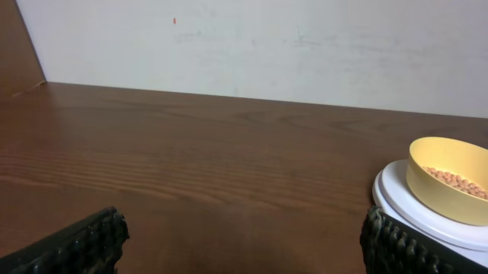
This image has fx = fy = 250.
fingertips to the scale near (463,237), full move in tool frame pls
22.3 cm to the right, then 13.0 cm down, then 11.1 cm forward
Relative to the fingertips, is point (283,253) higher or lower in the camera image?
lower
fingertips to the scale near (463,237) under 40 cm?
yes
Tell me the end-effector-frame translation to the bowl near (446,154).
26.3 cm to the right, then 9.0 cm down, then 20.9 cm forward
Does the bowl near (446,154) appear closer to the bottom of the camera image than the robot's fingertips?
no
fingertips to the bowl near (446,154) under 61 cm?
yes
